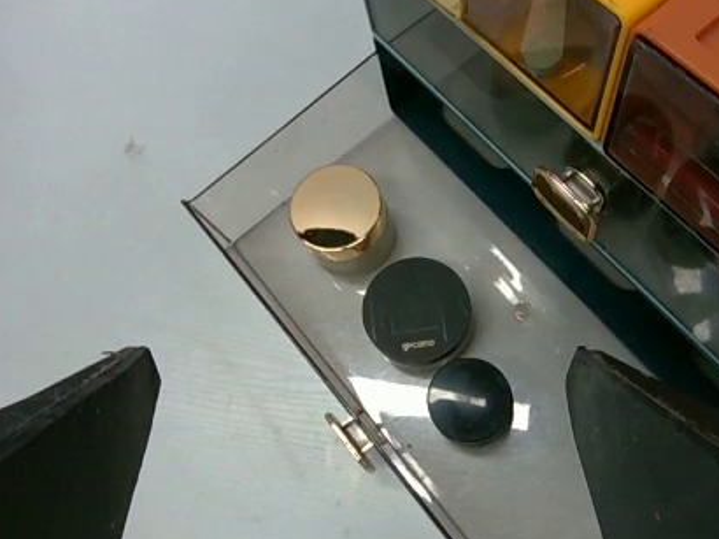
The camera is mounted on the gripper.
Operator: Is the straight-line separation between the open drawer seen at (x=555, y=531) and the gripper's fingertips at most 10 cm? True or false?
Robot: false
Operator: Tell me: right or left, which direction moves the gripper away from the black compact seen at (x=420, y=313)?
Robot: left
